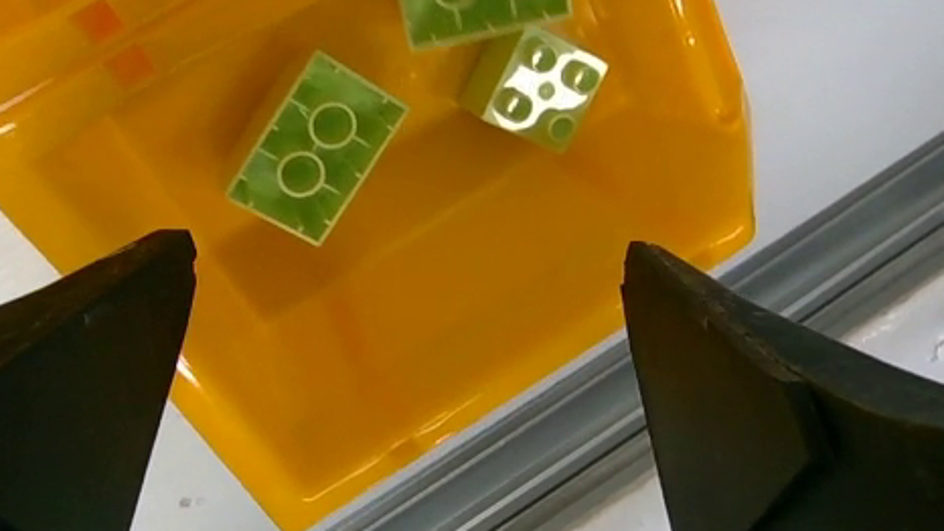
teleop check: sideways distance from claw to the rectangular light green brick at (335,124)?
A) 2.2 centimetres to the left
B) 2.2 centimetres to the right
A
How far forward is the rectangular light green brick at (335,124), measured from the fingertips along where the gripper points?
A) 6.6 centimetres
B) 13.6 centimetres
A
